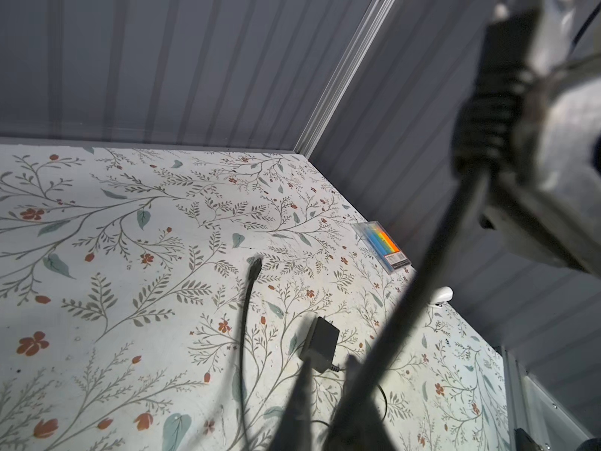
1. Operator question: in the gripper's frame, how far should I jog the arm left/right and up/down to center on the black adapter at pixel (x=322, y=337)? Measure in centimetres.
left by 0.6 / down by 16.9
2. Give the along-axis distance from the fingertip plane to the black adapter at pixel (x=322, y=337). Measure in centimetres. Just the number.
16.1
